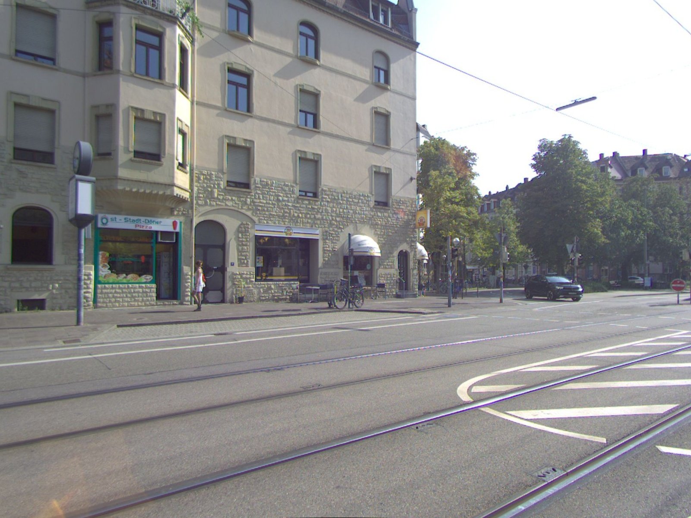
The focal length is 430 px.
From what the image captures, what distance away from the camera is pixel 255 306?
17.7 meters

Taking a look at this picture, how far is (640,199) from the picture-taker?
44097 millimetres

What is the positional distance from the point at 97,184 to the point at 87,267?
118 inches

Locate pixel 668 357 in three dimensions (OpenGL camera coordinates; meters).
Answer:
(5.51, -1.62, -7.31)

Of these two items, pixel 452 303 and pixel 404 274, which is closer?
pixel 452 303

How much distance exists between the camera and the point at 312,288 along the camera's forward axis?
71.7 feet

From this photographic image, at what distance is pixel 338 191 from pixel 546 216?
74.2 ft

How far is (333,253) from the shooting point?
22831 millimetres

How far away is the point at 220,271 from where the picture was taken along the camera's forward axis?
19.1 metres

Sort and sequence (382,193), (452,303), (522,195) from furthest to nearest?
(522,195) > (382,193) > (452,303)

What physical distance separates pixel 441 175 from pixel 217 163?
1974cm

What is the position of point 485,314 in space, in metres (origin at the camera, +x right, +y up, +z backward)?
(5.25, -2.03, -16.03)

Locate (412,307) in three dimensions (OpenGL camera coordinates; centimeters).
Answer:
(293, -203, -1864)

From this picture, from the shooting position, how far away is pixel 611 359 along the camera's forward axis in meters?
7.27

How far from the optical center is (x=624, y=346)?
8371 mm

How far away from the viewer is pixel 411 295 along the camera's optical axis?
25.6 meters

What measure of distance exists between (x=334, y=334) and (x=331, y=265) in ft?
38.9

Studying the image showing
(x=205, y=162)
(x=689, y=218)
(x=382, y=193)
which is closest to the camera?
(x=205, y=162)

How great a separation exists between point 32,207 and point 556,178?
3981 cm

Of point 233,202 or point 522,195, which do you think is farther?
point 522,195

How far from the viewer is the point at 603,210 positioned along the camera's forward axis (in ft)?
128

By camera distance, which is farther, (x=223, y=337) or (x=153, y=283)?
(x=153, y=283)

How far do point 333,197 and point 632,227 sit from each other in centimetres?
3289
